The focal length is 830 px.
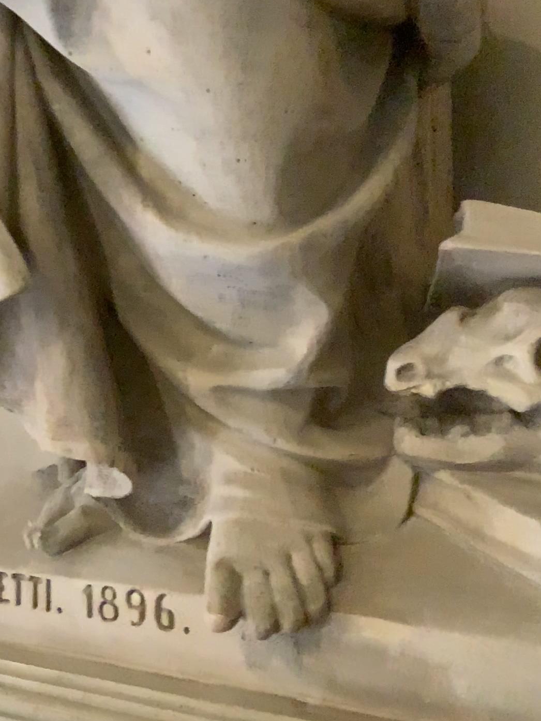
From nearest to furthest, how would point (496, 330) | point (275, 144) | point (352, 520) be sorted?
1. point (275, 144)
2. point (496, 330)
3. point (352, 520)

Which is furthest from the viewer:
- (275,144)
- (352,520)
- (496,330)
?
(352,520)

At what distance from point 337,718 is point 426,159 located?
106cm

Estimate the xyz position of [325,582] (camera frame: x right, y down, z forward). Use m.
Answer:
(0.08, 0.32, 1.21)

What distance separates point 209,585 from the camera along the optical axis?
1.20 metres

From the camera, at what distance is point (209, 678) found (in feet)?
4.18

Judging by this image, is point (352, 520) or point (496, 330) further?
point (352, 520)

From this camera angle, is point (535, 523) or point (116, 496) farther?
point (116, 496)

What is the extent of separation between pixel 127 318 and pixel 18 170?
300mm

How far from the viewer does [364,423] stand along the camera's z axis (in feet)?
4.73

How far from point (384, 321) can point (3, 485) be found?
85 centimetres

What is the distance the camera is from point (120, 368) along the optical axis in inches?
57.3

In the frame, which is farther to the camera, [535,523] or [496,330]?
[496,330]

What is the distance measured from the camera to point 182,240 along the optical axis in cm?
118

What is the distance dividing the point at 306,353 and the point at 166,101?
43 cm

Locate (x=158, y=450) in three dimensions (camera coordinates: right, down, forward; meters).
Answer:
(-0.20, 0.16, 1.46)

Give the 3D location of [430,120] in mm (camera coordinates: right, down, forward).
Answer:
(330, -495, 1688)

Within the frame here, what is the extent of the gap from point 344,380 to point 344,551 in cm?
28

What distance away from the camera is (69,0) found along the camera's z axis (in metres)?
1.07

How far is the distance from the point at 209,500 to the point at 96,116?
64cm

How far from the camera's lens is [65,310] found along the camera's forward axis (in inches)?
49.0

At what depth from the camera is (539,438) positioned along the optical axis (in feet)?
4.13

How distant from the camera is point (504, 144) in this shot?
2.01m
